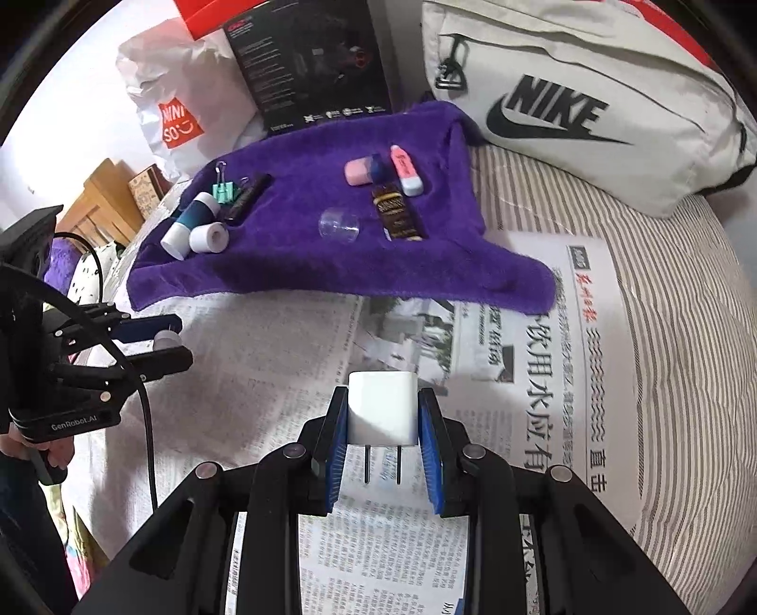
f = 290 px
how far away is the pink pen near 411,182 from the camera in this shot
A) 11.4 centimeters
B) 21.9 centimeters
B)
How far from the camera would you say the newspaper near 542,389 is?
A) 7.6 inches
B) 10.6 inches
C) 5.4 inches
C)
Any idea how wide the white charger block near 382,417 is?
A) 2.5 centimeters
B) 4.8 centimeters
A)
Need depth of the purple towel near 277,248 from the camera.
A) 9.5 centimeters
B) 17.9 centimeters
B)
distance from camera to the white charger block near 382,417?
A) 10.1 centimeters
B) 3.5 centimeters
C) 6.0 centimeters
A)
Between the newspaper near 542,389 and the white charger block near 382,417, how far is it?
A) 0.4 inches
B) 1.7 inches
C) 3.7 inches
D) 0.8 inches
C)
